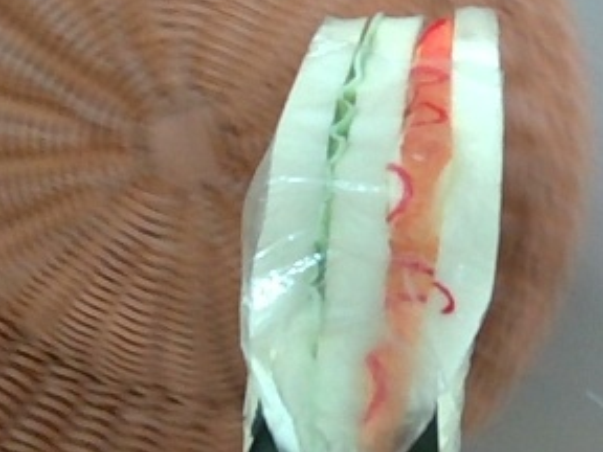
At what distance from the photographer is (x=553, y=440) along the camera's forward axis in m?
0.334

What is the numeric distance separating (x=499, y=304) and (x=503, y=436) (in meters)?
0.089

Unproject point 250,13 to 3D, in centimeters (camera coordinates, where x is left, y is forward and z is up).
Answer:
(1.9, 30.7, 8.0)

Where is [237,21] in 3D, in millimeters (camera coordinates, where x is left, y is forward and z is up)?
(23, 309, 77)

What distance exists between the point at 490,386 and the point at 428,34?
0.146 meters

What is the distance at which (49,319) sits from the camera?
0.346m

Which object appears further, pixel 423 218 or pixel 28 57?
pixel 28 57

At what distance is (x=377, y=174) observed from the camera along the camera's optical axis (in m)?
0.151

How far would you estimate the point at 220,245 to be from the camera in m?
0.327

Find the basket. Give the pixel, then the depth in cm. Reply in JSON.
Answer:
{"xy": [15, 84], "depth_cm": 33.0}

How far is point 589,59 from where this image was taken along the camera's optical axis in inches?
11.65

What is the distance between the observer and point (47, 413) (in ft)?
1.105

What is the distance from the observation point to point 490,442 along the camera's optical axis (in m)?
0.339

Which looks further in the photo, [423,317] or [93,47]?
[93,47]

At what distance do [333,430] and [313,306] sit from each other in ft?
0.069

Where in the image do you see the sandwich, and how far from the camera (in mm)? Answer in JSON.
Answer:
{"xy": [371, 294], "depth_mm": 141}

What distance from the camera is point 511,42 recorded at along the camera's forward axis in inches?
10.36

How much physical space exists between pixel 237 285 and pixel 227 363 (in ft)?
0.109

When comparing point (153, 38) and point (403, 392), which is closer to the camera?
point (403, 392)
